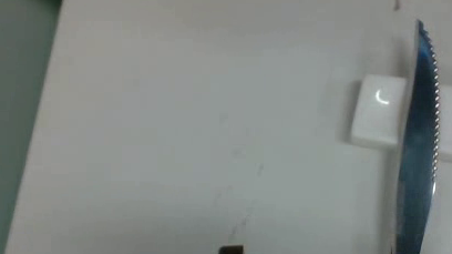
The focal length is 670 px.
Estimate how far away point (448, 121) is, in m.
0.29
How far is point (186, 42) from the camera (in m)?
0.35
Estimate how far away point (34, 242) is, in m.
0.35
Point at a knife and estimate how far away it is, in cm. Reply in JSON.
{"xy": [414, 192], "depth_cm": 30.0}
